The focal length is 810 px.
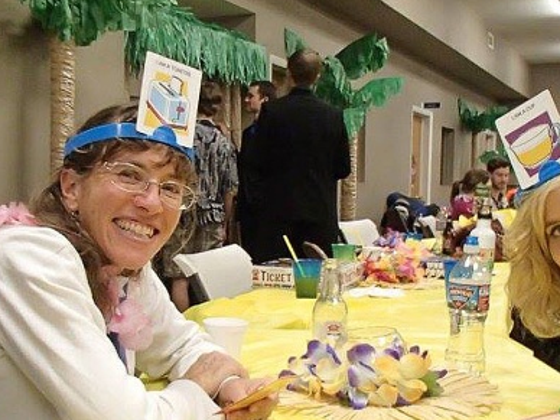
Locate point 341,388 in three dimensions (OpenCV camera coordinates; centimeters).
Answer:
(11, 33, 146)

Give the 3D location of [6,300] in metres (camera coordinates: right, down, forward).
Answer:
(-0.41, 0.13, 1.17)

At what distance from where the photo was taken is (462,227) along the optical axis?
3.76 meters

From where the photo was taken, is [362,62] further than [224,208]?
Yes

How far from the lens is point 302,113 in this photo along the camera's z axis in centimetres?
454

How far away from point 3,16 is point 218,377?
9.29ft

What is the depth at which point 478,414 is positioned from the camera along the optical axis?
1.40 m

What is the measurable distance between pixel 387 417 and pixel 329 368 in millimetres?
167

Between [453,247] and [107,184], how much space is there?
8.72 ft

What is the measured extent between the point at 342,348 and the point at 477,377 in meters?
0.27

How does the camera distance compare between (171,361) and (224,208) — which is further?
(224,208)

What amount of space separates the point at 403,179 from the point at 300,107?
18.0 ft

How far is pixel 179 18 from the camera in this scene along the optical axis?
486 cm

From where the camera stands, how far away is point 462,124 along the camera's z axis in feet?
41.0

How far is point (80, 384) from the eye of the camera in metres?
1.11

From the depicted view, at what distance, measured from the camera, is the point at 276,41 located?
20.8 feet

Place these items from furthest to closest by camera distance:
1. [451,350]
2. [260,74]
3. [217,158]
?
[260,74]
[217,158]
[451,350]

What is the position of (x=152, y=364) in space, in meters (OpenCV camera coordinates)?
(-0.26, 0.32, 1.62)

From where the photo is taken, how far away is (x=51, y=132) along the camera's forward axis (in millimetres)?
3837

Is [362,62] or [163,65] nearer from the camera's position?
[163,65]

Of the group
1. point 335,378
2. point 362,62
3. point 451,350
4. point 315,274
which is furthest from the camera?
point 362,62

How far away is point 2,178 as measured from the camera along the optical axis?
3733 millimetres

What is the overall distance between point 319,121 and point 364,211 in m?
4.26
